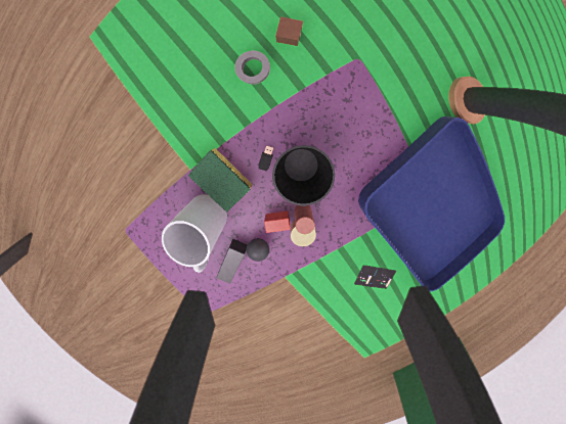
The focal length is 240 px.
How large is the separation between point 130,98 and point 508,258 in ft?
5.560

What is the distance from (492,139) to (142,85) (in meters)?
0.686

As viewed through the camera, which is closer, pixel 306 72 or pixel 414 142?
pixel 306 72

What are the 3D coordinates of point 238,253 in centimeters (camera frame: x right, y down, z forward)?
(-7.9, 7.5, 42.6)

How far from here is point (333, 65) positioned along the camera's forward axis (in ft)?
1.079

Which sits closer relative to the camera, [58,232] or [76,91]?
[76,91]

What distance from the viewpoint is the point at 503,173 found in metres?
0.380

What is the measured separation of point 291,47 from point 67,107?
155.9cm

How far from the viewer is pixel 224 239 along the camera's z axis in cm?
45.5

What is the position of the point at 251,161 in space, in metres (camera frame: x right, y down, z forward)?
(-0.053, -0.083, 0.395)

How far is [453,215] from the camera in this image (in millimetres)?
420

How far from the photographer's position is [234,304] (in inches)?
59.44

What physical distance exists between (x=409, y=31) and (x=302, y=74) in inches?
8.35

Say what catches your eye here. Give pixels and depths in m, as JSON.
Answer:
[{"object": "sponge", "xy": [220, 180], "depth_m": 0.379}, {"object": "cup", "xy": [303, 175], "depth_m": 0.398}, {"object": "mug", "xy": [189, 238], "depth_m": 0.405}, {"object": "block", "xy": [276, 222], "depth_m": 0.401}, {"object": "USB stick", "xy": [265, 158], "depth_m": 0.384}, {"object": "cylinder", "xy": [304, 219], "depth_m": 0.363}]

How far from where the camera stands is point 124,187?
1.194 m

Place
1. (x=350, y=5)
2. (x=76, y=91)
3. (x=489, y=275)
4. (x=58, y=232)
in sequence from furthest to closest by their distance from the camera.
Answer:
(x=58, y=232), (x=76, y=91), (x=489, y=275), (x=350, y=5)

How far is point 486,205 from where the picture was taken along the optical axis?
40.9 cm

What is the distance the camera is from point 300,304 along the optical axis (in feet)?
4.901
